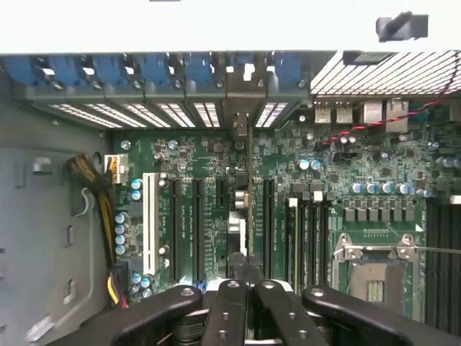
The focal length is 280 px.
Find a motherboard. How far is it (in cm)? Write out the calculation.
Pixel: (324, 200)
Endpoints: (116, 209), (425, 213)
Apparent span = sqrt((425 - 116)^2 + (213 - 209)^2) = 309 px
True span: about 27.3 cm
Depth = focal length * true span / apparent span = 280 * 27.3 / 309 = 24.7 cm
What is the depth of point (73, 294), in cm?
20.0
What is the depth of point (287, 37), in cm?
9.9
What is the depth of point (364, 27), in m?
0.099
